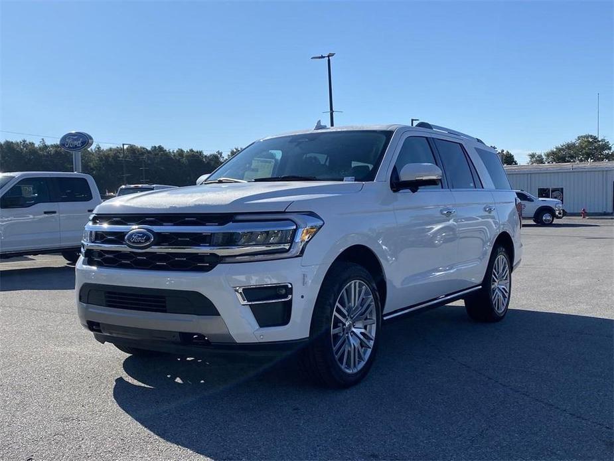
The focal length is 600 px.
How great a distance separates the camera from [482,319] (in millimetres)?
6953

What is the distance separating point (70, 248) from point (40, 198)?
1181 mm

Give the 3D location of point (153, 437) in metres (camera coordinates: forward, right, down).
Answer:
(3.59, -0.91, 1.23)

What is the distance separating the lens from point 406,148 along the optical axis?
556 centimetres

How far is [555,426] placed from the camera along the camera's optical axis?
12.4ft

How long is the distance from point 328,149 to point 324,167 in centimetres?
28

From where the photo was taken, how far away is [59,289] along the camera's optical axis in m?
9.52

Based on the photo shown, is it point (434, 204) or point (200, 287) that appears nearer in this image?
point (200, 287)

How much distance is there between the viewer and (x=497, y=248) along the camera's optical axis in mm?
7121

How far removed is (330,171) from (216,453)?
2.63 metres

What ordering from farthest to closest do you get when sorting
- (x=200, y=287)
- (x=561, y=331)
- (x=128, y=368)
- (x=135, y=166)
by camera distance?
1. (x=135, y=166)
2. (x=561, y=331)
3. (x=128, y=368)
4. (x=200, y=287)

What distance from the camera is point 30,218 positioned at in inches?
472

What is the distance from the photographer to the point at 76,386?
4516 millimetres

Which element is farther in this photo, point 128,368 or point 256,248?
point 128,368

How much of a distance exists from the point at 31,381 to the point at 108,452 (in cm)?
164

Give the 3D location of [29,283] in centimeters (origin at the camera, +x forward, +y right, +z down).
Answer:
(1035, -475, 92)

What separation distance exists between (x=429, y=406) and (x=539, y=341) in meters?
2.43

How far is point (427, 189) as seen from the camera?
5.62m

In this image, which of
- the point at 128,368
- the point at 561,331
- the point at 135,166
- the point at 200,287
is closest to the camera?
the point at 200,287

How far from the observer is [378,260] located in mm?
4766

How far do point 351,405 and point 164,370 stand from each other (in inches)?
65.9

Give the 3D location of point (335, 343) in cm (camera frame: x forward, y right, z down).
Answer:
(436, 21, 82)

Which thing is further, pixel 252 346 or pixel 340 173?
pixel 340 173
